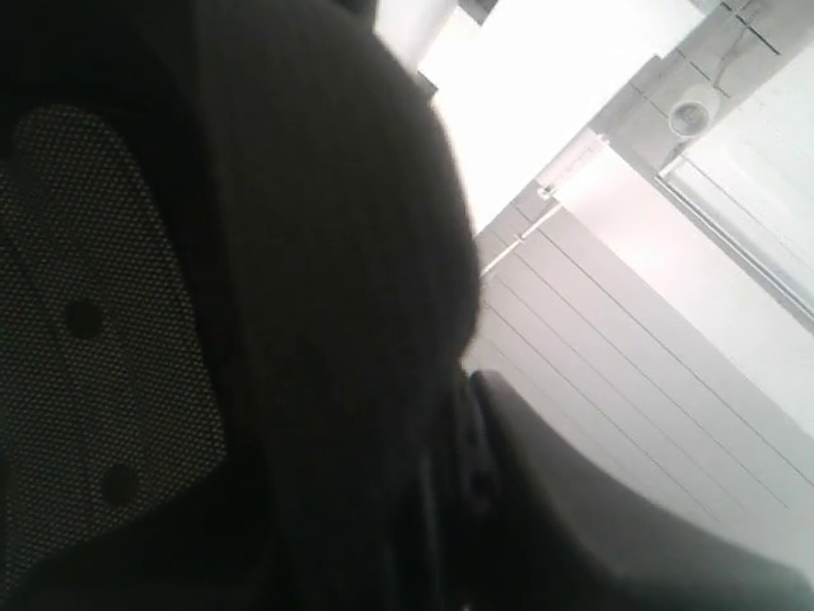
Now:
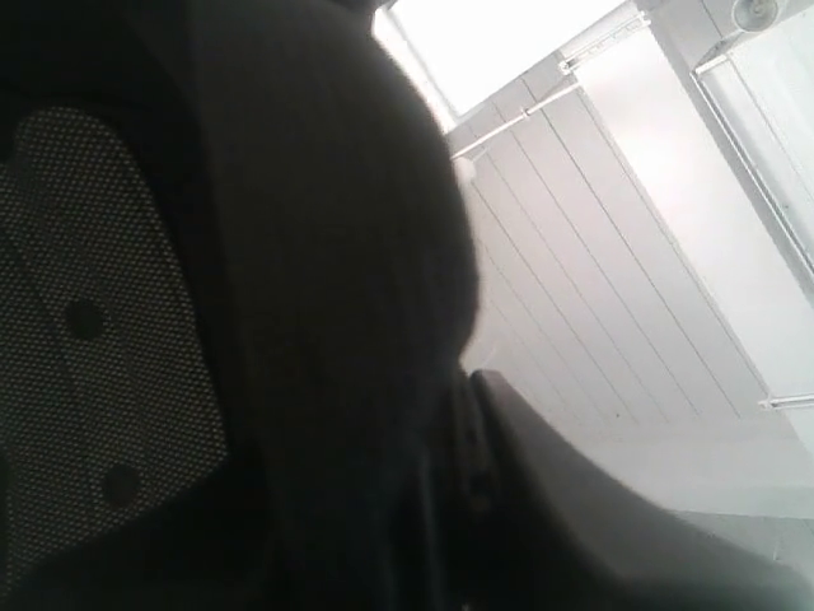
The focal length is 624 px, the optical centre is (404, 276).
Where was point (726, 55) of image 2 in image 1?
[682, 156]
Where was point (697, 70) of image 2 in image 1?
[661, 173]
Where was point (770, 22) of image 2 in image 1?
[705, 125]
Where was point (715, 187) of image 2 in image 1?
[714, 273]
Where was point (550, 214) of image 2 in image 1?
[573, 325]
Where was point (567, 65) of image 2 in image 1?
[546, 191]
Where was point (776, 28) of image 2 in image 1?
[719, 126]
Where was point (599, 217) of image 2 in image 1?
[622, 319]
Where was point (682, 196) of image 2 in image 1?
[686, 287]
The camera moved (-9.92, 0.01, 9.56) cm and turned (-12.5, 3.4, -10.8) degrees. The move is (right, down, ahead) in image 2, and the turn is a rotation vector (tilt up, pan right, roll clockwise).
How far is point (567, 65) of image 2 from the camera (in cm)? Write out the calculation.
Match in image 1: (546, 191)
Lens distortion: small
Corrected for the turn = (546, 191) rotated by (12.5, -3.4, 10.8) degrees = (541, 75)
Shift in x = 541 - 567 = -26 px
Pixels from centre = 541 - 404 = 137 px
Depth = (focal length * move right - pixels from centre * move ahead) / shift = (624 * (-9.92) - 137 * 9.56) / (-26) = (-6190.08 - 1309.72) / (-26) = -7499.8 / (-26) = 288.5 cm
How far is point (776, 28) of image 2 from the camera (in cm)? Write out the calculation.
Match in image 1: (719, 126)
Lens distortion: small
Corrected for the turn = (719, 126) rotated by (12.5, -3.4, 10.8) degrees = (730, 43)
Shift in x = 730 - 776 = -46 px
Pixels from centre = 730 - 404 = 326 px
Depth = (focal length * move right - pixels from centre * move ahead) / shift = (624 * (-9.92) - 326 * 9.56) / (-46) = (-6190.08 - 3116.56) / (-46) = -9306.64 / (-46) = 202.3 cm
